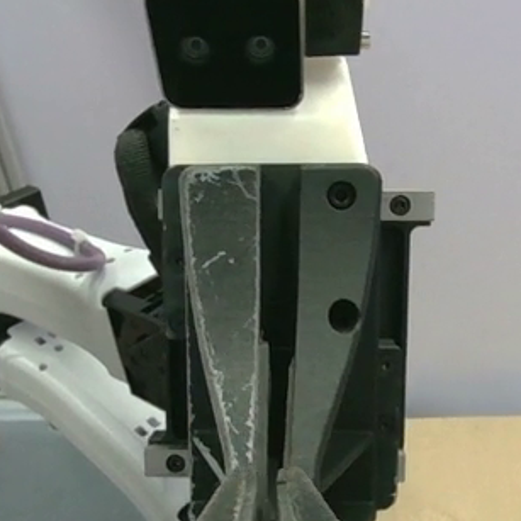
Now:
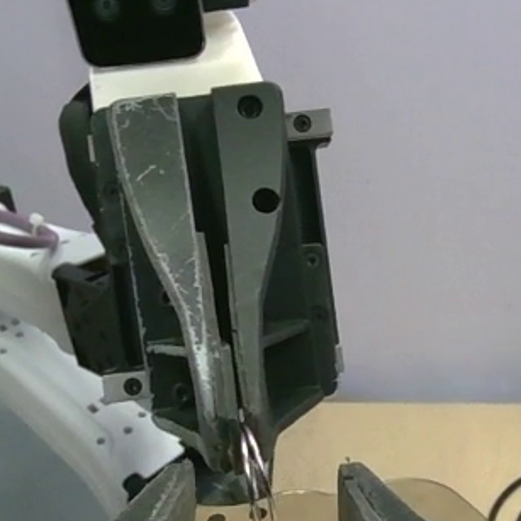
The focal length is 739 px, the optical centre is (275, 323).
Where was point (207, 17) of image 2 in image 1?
moved
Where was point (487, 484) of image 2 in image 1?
out of view
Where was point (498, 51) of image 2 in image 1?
out of view
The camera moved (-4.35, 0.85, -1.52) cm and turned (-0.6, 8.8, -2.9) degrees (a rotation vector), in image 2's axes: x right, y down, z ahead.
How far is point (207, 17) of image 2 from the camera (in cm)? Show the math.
Match in image 1: it moved, so can't triangulate
Depth by eye ~ 25.4 cm
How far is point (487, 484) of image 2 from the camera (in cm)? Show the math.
Match in image 1: out of view, so can't triangulate
Depth by eye ~ 65.6 cm
